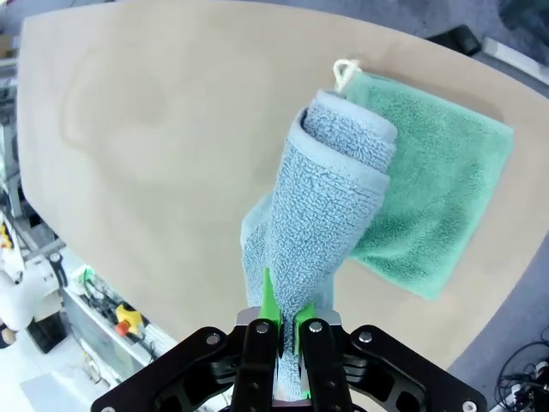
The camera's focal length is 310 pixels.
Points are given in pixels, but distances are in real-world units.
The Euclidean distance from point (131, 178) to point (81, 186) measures 20.2 cm.
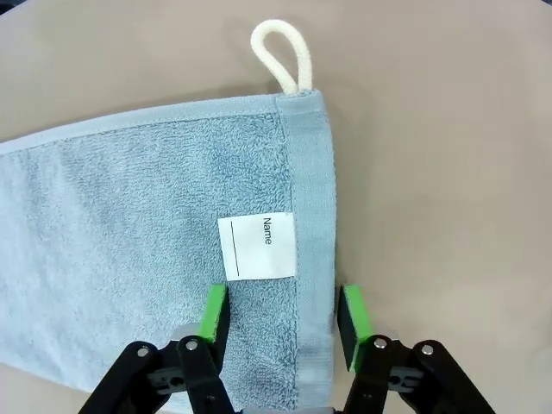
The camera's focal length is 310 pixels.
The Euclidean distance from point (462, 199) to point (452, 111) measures 4.5 cm.
